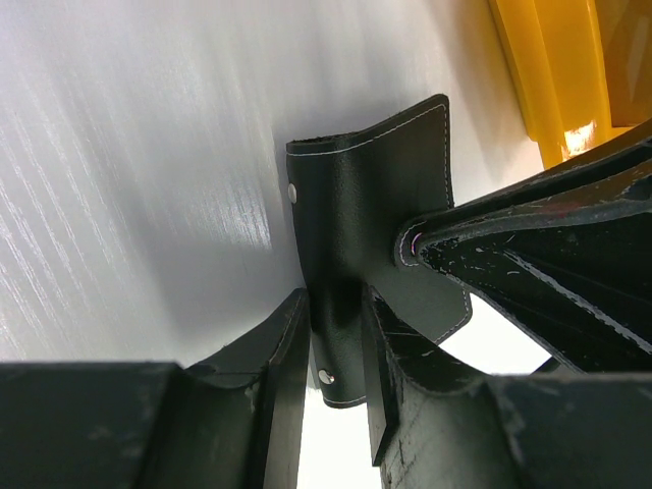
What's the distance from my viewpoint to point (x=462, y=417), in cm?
Roughly 3.6cm.

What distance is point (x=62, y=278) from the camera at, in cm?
Roughly 10.6cm.

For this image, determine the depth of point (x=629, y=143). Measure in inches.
Roughly 4.1in.

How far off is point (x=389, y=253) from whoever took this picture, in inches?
Roughly 6.0in.

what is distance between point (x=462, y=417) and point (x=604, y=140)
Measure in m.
Roughly 0.181m.

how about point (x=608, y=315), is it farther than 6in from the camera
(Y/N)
N.

